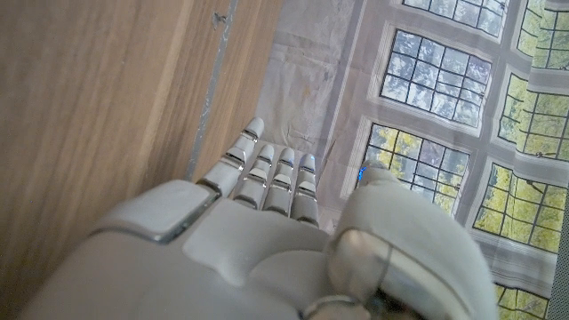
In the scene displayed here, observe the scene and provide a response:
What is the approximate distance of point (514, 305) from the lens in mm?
531

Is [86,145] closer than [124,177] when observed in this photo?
Yes

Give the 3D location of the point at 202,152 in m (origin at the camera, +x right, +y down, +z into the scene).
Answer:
(-0.110, -0.017, 0.253)

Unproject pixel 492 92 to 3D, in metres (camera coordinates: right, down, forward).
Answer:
(0.532, -0.181, 0.515)

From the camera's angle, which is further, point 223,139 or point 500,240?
point 500,240

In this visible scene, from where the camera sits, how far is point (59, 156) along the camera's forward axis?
0.093m

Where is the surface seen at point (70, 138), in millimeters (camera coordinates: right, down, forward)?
(-106, -13, 96)

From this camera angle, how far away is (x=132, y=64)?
122mm

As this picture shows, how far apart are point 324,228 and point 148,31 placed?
0.459 m

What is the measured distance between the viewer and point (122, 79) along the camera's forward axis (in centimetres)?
11.7

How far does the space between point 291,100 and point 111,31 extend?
42.1 cm

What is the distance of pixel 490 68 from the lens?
1.687 feet

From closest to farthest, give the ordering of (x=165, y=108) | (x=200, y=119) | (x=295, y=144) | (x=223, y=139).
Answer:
1. (x=165, y=108)
2. (x=200, y=119)
3. (x=223, y=139)
4. (x=295, y=144)

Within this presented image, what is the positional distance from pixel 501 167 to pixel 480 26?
344mm

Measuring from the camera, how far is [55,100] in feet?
0.285

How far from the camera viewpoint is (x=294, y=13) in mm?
514

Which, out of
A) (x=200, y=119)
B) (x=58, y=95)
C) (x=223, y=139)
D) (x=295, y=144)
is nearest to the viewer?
(x=58, y=95)

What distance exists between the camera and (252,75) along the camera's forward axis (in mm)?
407

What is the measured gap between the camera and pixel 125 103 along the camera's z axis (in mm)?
123

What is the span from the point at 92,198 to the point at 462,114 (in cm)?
69.8

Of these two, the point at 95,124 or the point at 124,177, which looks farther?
the point at 124,177

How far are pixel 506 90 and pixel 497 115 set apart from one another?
0.069 metres

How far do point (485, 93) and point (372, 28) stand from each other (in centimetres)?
33.4
